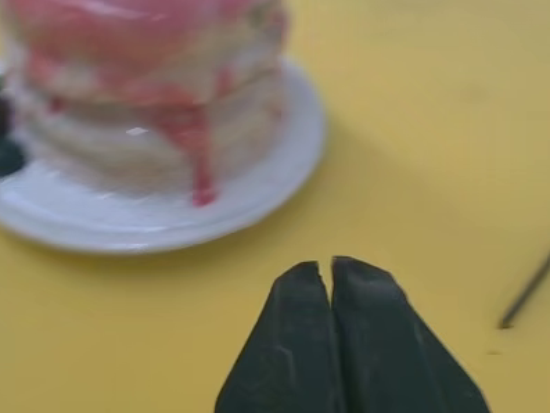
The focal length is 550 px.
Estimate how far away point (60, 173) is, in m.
0.16
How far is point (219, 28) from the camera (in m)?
0.13
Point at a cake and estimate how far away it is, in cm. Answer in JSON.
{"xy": [140, 86], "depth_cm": 13.3}
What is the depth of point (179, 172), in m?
0.15
